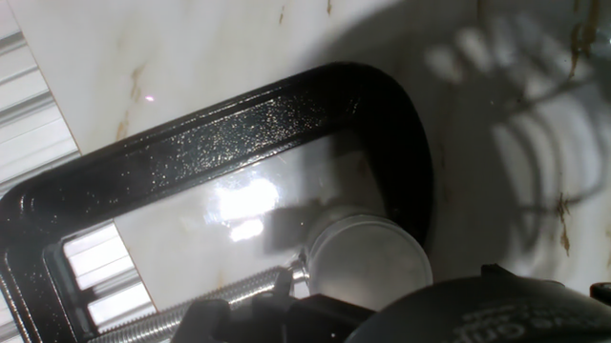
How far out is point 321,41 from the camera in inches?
11.84

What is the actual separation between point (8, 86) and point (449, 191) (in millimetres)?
313

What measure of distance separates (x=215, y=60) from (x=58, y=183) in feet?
0.426

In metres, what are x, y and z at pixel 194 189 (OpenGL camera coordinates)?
(-0.081, -0.011, -0.298)

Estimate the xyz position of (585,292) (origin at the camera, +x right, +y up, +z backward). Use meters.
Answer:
(0.197, -0.086, -0.312)

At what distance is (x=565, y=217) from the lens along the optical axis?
0.310 metres

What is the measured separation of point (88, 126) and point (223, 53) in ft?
0.342

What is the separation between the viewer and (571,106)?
12.15 inches

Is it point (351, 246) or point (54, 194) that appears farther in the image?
point (54, 194)

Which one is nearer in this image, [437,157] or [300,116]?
[300,116]

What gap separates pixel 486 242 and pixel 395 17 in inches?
6.74

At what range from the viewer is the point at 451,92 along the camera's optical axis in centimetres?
30.5

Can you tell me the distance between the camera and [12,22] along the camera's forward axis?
293 millimetres

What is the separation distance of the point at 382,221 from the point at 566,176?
16.7 cm

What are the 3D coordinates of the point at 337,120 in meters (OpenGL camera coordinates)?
(0.017, 0.035, -0.286)

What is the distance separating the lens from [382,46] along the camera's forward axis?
0.302 meters

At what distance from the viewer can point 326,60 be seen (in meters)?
0.301

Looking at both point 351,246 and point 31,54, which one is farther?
point 31,54

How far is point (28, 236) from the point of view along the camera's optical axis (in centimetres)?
28.0

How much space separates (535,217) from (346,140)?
146 mm

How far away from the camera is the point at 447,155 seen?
1.002ft
